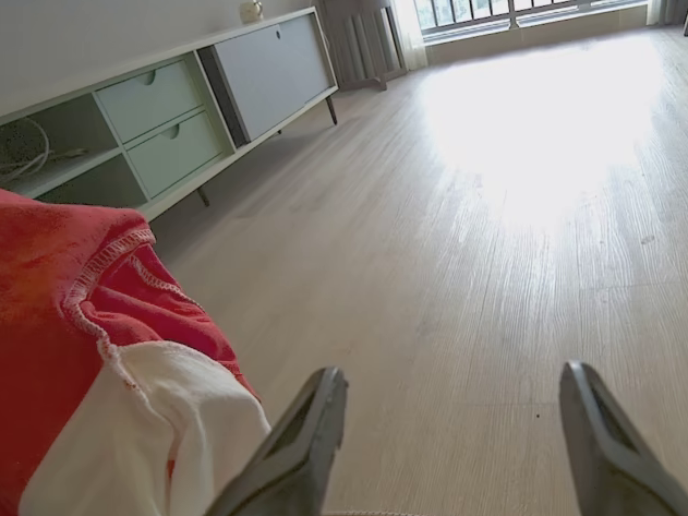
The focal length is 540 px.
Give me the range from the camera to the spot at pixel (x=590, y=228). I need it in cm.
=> ~109.0 cm
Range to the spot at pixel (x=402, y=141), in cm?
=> ~205.2 cm
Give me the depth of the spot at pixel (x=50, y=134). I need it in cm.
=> ~146.1 cm
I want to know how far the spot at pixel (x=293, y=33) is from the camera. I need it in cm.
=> ~221.7 cm
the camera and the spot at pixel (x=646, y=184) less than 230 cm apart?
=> Yep
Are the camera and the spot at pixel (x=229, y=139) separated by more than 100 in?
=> Nope
